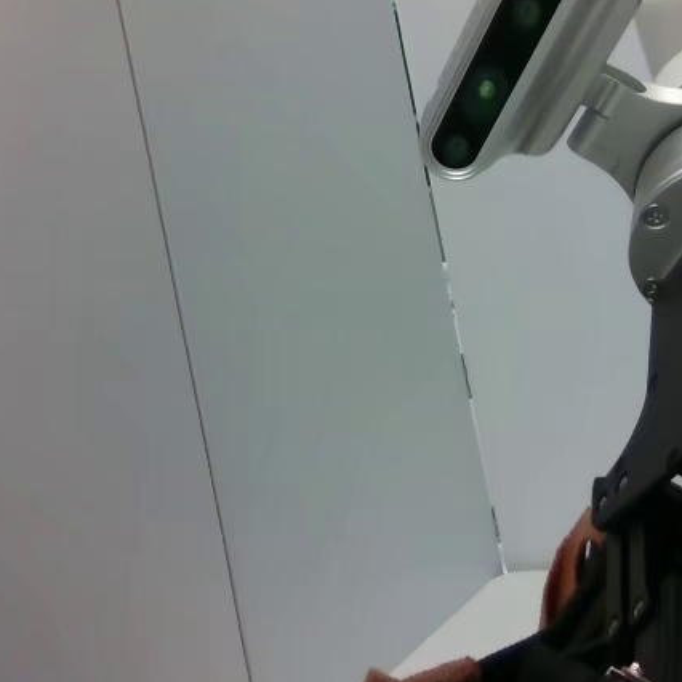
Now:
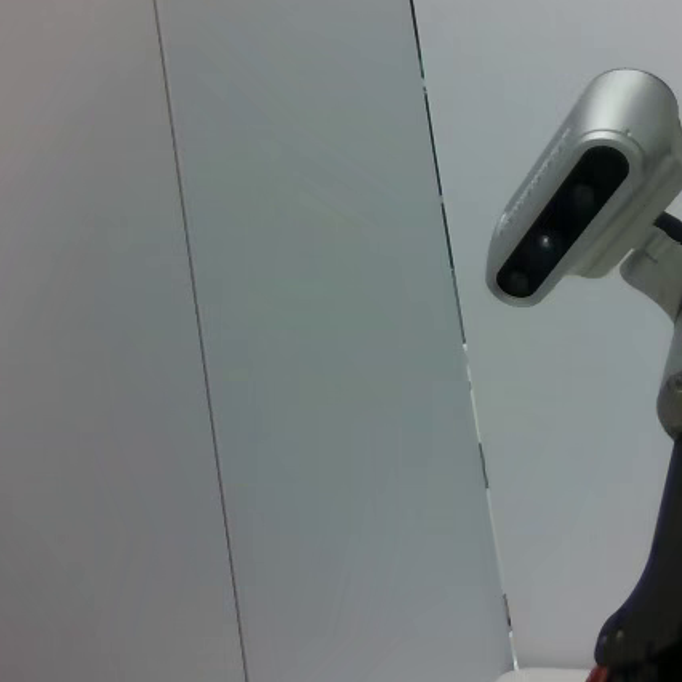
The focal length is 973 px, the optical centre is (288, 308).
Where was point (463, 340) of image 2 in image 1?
[443, 258]
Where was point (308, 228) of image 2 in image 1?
[276, 146]
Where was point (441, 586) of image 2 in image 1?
[427, 500]
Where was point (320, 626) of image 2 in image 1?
[308, 545]
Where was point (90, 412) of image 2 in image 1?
[59, 343]
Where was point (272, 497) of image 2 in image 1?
[253, 420]
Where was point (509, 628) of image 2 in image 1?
[498, 539]
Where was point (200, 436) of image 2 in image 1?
[176, 363]
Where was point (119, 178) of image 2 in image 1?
[73, 100]
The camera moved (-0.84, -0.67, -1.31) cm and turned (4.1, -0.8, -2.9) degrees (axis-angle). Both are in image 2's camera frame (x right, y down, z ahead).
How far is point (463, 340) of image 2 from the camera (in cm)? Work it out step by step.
In image 1: (443, 258)
Lens distortion: small
Without the rotation = (443, 258) rotated by (-4.1, 0.8, 2.9) degrees = (457, 336)
Parallax in x = 457 − 463 = -6 px, too small to triangulate
Estimated depth ≈ 93.8 cm
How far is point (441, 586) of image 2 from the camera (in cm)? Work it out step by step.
In image 1: (427, 500)
Lens distortion: small
Without the rotation = (427, 500) rotated by (-4.1, 0.8, 2.9) degrees = (432, 581)
Parallax in x = 432 − 441 = -9 px, too small to triangulate
Estimated depth ≈ 83.9 cm
